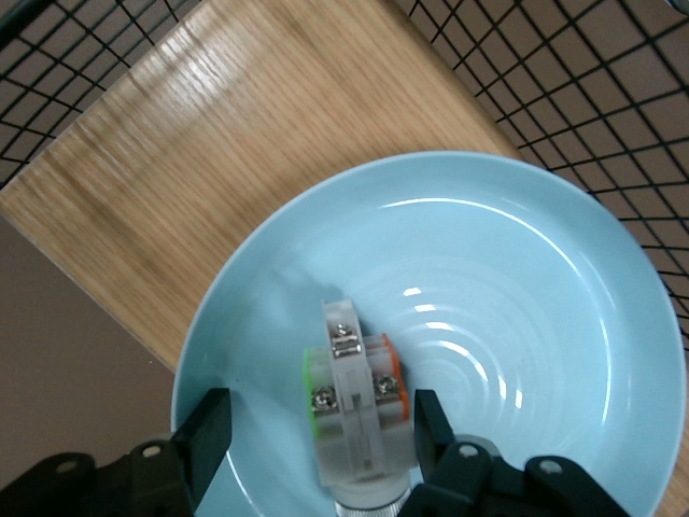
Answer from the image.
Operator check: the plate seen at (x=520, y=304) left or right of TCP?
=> right
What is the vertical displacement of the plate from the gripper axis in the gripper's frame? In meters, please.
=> 0.05 up
